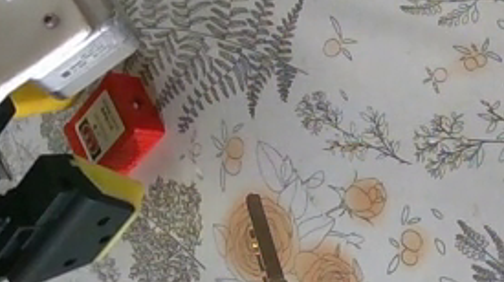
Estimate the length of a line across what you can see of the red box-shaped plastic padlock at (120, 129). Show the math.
True size ≈ 4.3 cm
Endpoints: (87, 99), (147, 153)
Size in pixels = √((147 − 87)² + (153 − 99)²) = 81 px
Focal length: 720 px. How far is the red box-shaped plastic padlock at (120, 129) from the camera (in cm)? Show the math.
Depth = focal length × true size ÷ size in pixels = 720 × 4.3 ÷ 81 = 38.2 cm
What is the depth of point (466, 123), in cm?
26.6
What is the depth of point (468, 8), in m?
0.271
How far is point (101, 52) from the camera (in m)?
0.272
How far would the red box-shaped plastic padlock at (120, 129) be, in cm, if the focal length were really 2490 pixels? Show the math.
Depth = focal length × true size ÷ size in pixels = 2490 × 4.3 ÷ 81 = 132.2 cm
